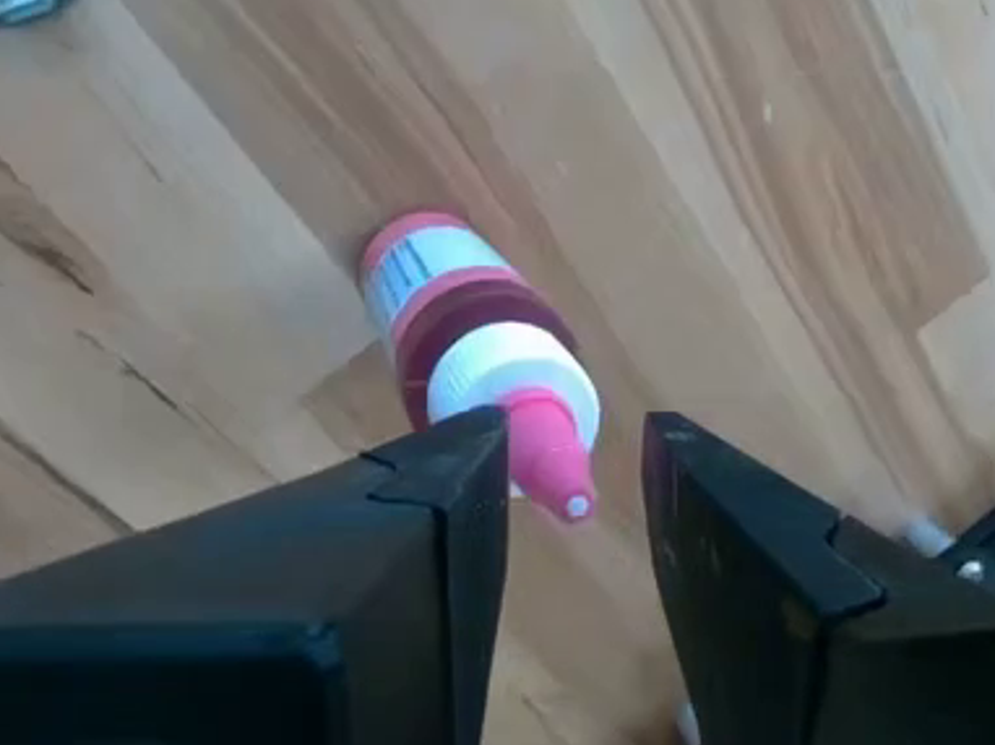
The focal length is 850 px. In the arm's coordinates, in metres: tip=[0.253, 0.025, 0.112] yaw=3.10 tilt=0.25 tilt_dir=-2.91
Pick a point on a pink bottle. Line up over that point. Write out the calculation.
Pink bottle: at (451, 324)
Where the gripper would land: (530, 361)
Offset right in the image ≈ -0.010 m
Offset up in the image ≈ 0.002 m
Image right, in the arm's axes = (cos(yaw), sin(yaw)) = (cos(3.10), sin(3.10)) = (-0.999, 0.042)
Image up, in the arm's axes = (-sin(yaw), cos(yaw)) = (-0.042, -0.999)
Move = offset right × image right + offset up × image up = -0.010 × (-0.999, 0.042) + 0.002 × (-0.042, -0.999) = (0.010, -0.002) m
Goal = tip + move = (0.253, 0.025) + (0.010, -0.002) = (0.263, 0.023) m
Length of the move = √(0.010² + (-0.002)²) = 0.010 m
Lined up already (within 0.02 m)? 0.010 < 0.02, so yes
